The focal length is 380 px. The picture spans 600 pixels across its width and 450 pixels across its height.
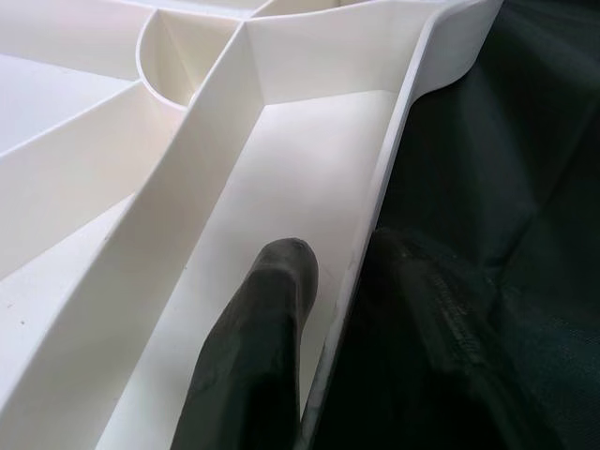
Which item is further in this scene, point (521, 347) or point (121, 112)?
point (121, 112)

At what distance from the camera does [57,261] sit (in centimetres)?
14.4

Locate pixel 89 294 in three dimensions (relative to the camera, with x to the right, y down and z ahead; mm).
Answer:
(-53, 18, 95)

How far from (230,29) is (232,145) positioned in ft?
0.147

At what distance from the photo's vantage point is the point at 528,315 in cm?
11.1

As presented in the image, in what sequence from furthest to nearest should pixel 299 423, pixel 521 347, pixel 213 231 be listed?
pixel 213 231, pixel 521 347, pixel 299 423

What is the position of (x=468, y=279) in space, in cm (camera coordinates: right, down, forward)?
(5.2, 1.8, 12.0)

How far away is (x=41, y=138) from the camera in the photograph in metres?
0.131

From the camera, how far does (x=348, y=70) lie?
0.158 metres

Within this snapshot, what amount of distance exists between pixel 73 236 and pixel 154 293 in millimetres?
56

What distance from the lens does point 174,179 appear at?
121mm

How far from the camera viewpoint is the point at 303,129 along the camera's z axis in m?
0.160

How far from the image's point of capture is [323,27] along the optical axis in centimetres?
14.3

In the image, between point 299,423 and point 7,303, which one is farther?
point 7,303

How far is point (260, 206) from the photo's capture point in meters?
0.143

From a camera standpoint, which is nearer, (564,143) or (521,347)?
(521,347)

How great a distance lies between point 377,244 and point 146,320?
0.256 feet

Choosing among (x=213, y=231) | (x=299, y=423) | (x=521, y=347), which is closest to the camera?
(x=299, y=423)

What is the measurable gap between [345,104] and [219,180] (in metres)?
0.063

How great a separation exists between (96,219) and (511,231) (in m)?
0.156

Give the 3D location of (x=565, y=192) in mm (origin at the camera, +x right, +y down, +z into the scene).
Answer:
(95, -12, 137)

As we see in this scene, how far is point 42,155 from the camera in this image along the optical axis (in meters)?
0.131

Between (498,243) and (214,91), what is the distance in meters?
0.114
